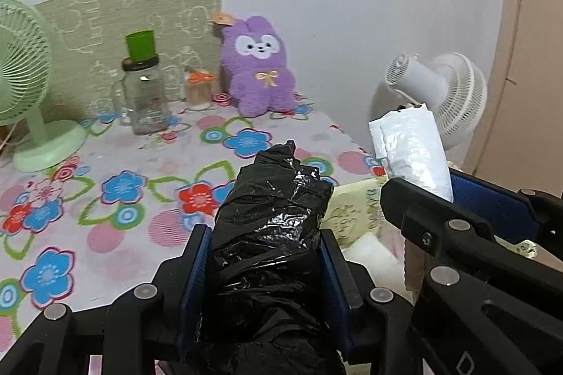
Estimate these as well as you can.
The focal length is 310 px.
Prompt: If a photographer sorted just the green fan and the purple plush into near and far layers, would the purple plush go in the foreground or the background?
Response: the background

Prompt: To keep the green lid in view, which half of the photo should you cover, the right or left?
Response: right

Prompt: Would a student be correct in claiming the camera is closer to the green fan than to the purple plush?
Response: yes

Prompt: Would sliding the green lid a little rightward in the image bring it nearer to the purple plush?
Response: yes

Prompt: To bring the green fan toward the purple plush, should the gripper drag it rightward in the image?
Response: yes

